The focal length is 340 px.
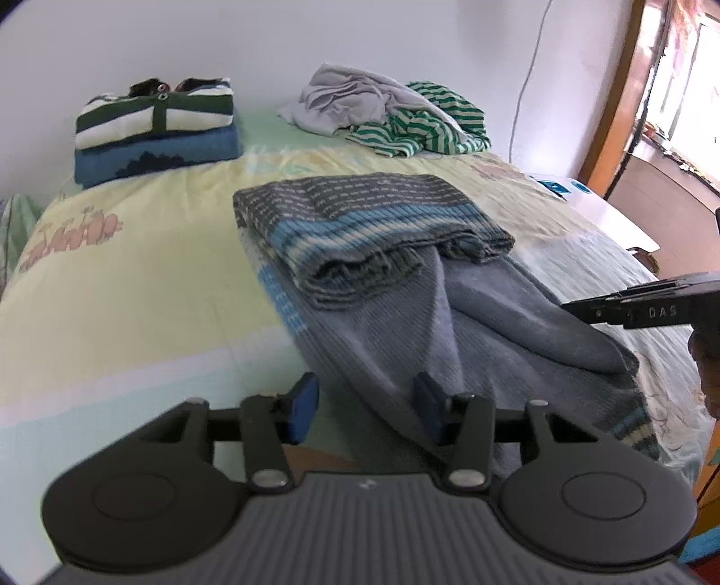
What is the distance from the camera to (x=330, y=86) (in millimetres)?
495

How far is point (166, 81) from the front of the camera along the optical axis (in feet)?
1.37

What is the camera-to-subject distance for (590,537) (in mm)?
36

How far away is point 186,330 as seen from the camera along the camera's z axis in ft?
0.62

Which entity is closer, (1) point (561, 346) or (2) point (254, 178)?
(1) point (561, 346)

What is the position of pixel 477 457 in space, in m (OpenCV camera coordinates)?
(0.024, 0.036, 0.067)

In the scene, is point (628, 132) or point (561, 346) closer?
point (561, 346)

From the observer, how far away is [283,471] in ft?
0.20

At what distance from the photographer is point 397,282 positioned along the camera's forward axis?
0.21 metres

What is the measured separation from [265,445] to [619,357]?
0.781 ft

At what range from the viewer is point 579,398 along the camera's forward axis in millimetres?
183

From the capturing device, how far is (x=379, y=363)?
0.553ft

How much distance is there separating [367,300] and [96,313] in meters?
0.20

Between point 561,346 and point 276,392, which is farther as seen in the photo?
point 561,346

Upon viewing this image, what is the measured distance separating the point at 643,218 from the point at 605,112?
3.770ft

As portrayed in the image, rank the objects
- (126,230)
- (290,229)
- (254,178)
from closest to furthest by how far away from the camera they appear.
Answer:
(290,229) < (126,230) < (254,178)

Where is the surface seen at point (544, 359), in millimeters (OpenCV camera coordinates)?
(121, 42, 208)

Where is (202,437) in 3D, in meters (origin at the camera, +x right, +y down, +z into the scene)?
(-0.042, 0.034, 0.071)

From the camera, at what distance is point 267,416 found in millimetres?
89

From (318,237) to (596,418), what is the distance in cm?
21.4

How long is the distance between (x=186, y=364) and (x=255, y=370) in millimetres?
43

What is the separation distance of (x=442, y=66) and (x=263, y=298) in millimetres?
743

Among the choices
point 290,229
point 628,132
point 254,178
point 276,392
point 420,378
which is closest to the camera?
point 420,378
